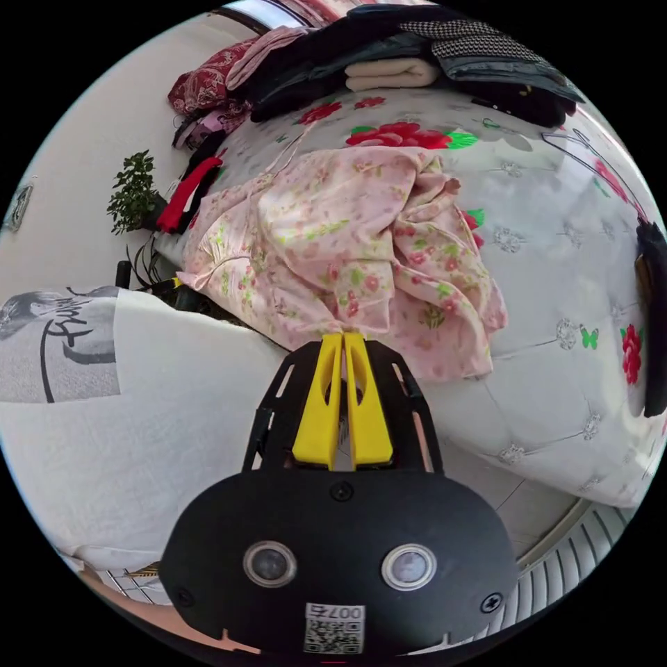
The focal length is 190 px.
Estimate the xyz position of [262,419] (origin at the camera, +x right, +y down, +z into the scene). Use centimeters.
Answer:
(-2.9, 3.1, 7.0)

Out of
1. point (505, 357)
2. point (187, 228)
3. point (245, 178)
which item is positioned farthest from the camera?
point (187, 228)

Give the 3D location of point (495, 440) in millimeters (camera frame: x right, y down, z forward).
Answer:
(163, 102, 144)

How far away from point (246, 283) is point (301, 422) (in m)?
0.290

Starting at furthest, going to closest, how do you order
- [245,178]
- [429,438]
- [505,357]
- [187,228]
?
[187,228] → [245,178] → [505,357] → [429,438]

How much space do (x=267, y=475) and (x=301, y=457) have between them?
1.4 cm

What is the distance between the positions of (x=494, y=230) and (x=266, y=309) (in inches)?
12.25

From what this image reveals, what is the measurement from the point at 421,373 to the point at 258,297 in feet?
0.812

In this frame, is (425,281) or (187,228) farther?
(187,228)

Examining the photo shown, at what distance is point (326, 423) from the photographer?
0.069 meters

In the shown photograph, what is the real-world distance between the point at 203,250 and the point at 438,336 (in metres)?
0.523

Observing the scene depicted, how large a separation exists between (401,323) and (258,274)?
22.4cm

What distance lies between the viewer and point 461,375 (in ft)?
0.505

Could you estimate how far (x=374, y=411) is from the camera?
72 millimetres

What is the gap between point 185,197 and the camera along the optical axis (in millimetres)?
470

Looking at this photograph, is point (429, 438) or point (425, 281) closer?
point (429, 438)

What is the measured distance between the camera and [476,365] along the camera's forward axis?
0.143m

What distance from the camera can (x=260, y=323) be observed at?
0.953 ft

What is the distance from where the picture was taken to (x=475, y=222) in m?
0.163

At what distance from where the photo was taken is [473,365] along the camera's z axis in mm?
144

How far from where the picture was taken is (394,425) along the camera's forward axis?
2.62 inches

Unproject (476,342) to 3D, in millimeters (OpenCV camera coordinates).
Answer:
(117, 2, 138)

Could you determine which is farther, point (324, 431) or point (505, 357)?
point (505, 357)
